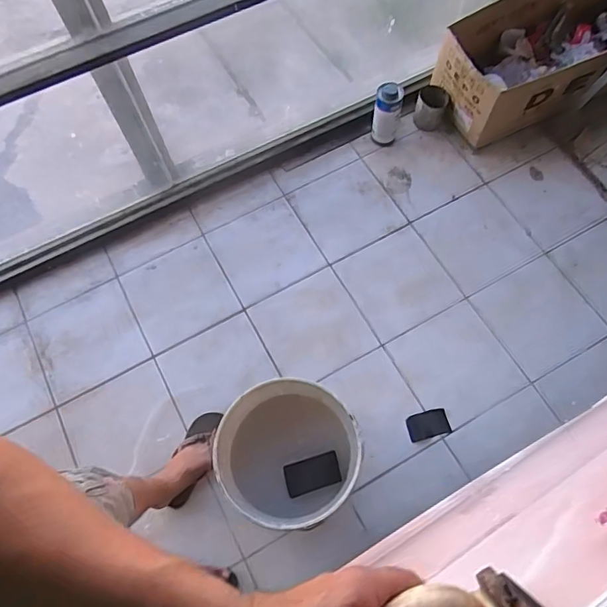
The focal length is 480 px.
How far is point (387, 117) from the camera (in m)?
1.576
